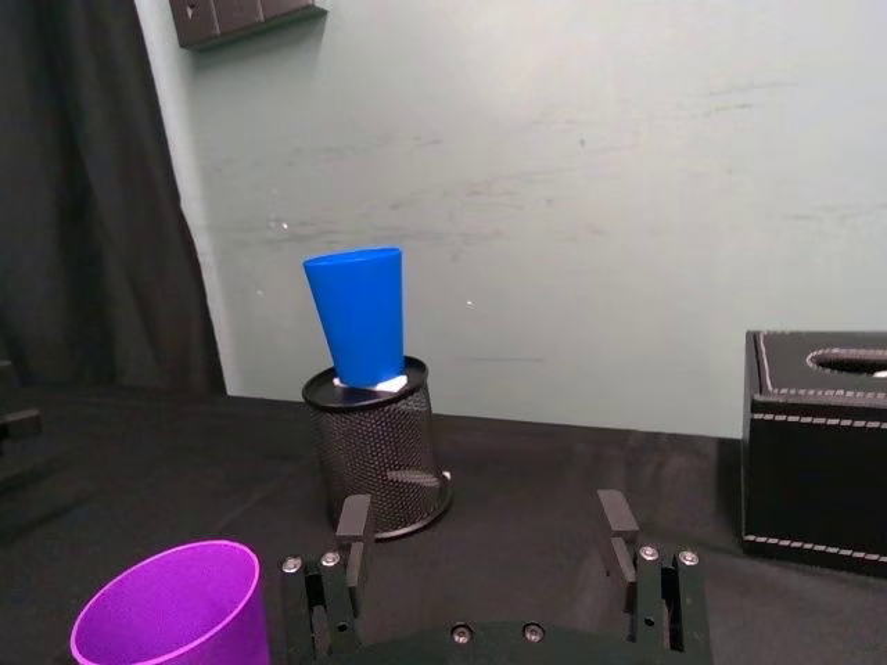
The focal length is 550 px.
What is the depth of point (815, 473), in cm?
26.9
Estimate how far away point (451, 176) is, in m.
0.776
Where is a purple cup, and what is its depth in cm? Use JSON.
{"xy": [173, 604], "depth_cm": 23.3}
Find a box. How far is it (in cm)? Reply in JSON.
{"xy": [817, 442], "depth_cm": 26.5}
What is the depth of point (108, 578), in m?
0.345
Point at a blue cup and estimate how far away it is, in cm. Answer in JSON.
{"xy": [358, 315], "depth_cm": 32.8}
